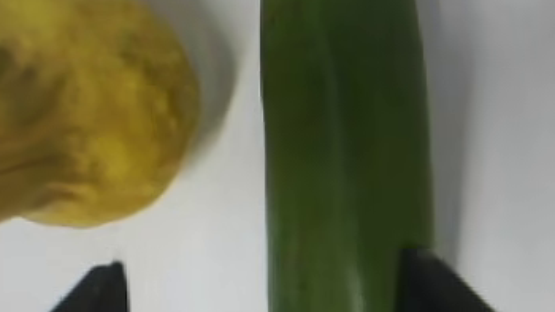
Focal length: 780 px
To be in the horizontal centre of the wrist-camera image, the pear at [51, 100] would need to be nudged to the right.
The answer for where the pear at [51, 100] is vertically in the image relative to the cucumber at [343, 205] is up.
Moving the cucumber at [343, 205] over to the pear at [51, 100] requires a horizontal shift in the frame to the left.
